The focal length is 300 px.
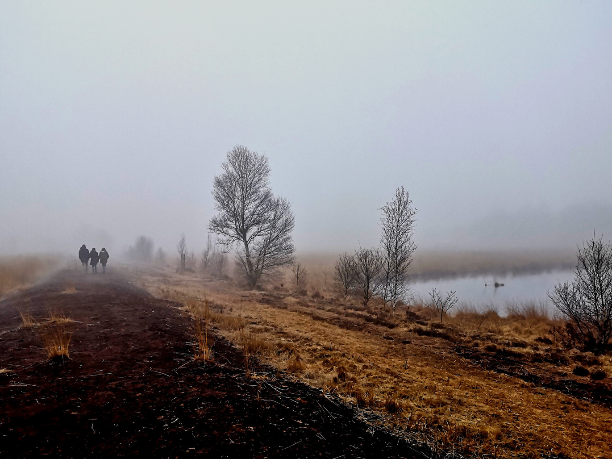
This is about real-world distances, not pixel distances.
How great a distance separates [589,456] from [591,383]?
304 centimetres

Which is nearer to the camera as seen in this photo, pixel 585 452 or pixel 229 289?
pixel 585 452

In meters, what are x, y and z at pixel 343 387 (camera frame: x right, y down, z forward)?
(0.62, 2.62, 4.91)

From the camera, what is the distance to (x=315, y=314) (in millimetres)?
11801

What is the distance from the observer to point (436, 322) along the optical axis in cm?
1096

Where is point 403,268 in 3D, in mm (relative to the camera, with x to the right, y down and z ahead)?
(5274, 2119, 15930)

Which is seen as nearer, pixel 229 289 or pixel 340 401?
pixel 340 401

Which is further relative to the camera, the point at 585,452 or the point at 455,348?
the point at 455,348

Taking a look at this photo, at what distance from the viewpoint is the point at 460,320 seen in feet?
42.5

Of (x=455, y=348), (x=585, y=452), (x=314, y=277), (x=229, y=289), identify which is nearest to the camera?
(x=585, y=452)

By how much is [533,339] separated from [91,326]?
11985 millimetres

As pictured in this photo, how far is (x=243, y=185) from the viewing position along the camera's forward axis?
2214 centimetres

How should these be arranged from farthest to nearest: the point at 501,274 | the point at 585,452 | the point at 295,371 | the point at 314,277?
the point at 501,274 > the point at 314,277 > the point at 295,371 > the point at 585,452

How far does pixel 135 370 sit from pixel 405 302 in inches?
725

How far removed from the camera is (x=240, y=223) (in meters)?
22.2

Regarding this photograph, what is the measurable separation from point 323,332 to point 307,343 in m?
1.51

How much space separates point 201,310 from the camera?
9984mm

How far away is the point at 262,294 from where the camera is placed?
17.1m

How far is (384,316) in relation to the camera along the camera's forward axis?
12.1 metres

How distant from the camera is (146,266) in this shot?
4514cm

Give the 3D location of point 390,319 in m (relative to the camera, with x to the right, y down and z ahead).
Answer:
(3.23, 3.46, 11.33)

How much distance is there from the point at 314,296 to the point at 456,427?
1530 cm

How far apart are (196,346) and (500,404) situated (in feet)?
18.0
